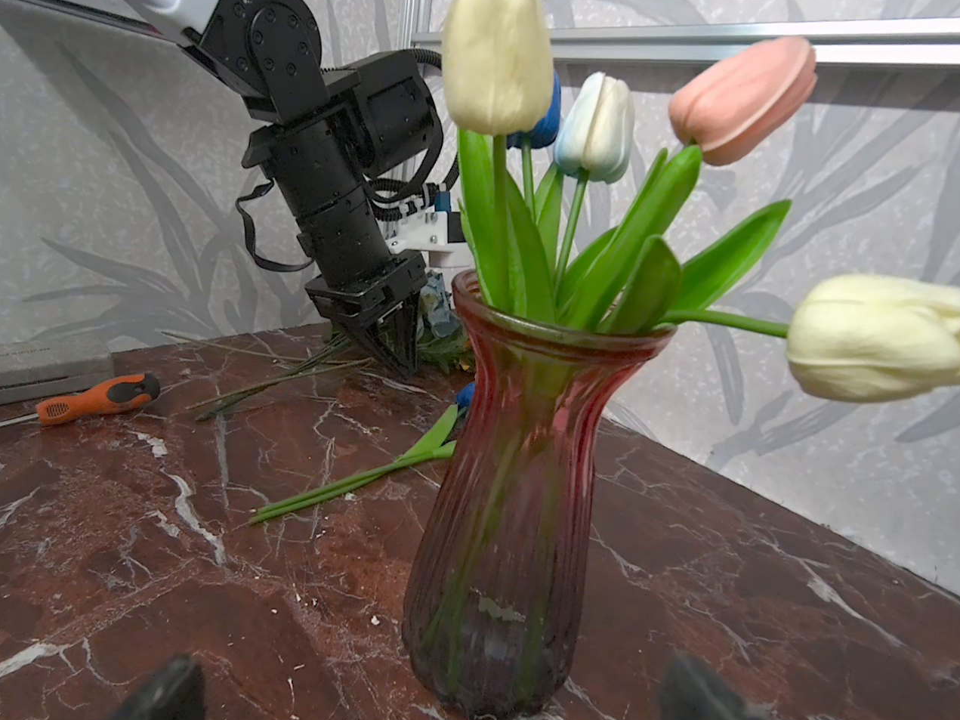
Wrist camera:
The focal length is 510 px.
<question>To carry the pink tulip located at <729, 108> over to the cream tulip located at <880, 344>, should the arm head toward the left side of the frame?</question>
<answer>no</answer>
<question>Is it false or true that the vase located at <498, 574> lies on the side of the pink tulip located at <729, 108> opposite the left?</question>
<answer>false</answer>
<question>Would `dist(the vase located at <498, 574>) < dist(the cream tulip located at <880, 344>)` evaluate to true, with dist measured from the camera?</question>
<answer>no</answer>
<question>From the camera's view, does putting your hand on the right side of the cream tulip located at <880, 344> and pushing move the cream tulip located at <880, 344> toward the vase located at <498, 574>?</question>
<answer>yes</answer>
